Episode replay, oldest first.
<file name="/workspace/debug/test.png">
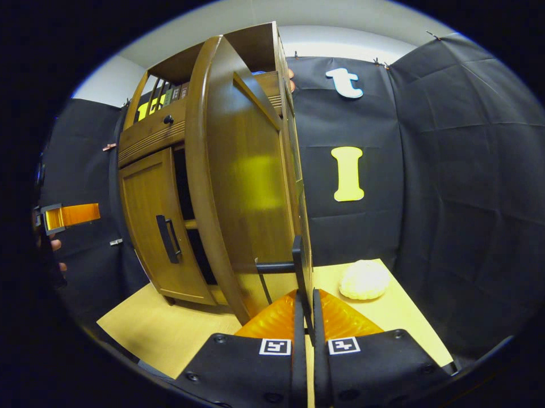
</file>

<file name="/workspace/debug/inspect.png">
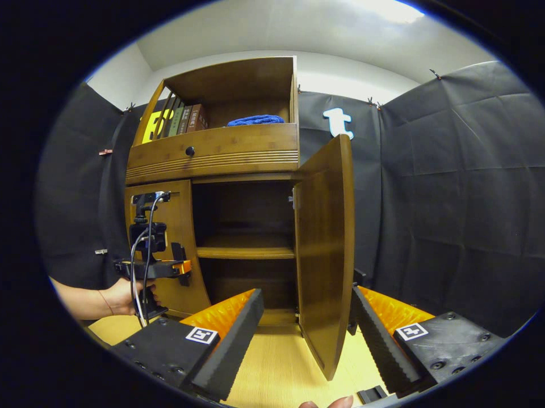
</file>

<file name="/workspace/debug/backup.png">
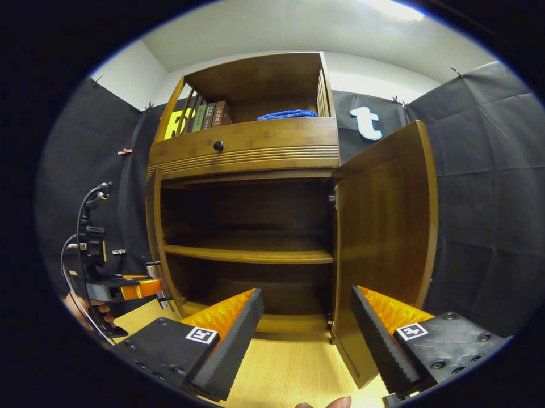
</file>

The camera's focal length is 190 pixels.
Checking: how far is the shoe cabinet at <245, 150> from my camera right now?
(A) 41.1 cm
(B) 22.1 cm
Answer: A
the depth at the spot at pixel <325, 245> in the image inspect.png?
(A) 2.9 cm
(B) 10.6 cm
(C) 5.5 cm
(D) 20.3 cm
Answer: D
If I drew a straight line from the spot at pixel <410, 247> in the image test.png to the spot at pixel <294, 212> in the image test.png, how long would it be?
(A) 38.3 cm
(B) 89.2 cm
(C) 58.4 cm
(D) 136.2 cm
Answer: B
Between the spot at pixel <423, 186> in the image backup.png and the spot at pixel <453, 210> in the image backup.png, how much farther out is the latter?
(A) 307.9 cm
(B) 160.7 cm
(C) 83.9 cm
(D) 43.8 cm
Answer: D
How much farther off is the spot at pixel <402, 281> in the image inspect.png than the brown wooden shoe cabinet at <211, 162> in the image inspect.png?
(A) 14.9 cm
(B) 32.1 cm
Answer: B
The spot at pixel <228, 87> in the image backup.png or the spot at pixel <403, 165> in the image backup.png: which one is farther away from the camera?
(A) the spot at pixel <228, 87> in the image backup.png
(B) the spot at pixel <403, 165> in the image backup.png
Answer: A
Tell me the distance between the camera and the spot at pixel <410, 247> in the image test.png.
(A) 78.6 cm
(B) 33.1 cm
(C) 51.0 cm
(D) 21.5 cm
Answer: A
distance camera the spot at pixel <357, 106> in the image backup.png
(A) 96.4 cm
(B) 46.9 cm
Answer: A
